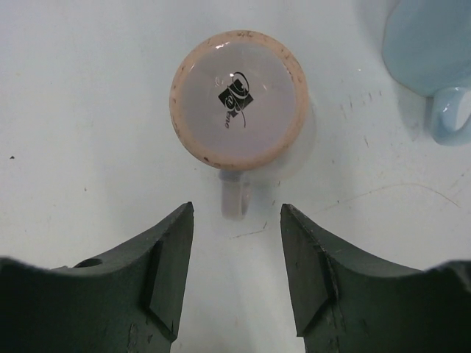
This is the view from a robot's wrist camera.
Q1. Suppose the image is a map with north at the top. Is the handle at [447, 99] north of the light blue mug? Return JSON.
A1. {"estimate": "no"}

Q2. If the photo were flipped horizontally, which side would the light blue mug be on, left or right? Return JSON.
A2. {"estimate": "left"}

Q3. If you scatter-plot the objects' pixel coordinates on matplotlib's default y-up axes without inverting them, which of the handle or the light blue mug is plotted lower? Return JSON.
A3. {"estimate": "the light blue mug"}

